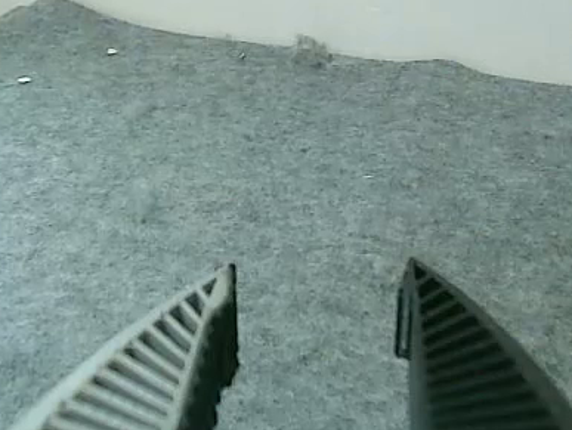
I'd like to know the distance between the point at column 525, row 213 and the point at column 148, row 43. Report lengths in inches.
12.6 inches
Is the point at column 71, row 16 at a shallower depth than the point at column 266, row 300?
no
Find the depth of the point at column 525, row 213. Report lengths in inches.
It's 13.3 inches away.
